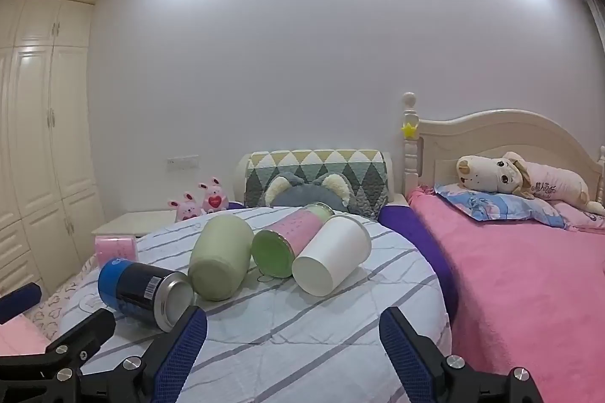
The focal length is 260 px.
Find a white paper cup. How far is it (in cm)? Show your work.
Location: (342, 244)
Opposite edges: (298, 285), (362, 225)
Size in the image = sqrt((362 - 298)^2 + (285 - 225)^2) = 88 px
True size ≈ 10.4 cm
Depth = focal length * true size / size in the image = 260 * 10.4 / 88 = 30.7 cm
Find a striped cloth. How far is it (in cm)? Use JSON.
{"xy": [292, 397], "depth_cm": 16.7}
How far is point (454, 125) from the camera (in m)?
1.00
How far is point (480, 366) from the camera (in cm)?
38.8
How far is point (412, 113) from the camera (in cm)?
103.0
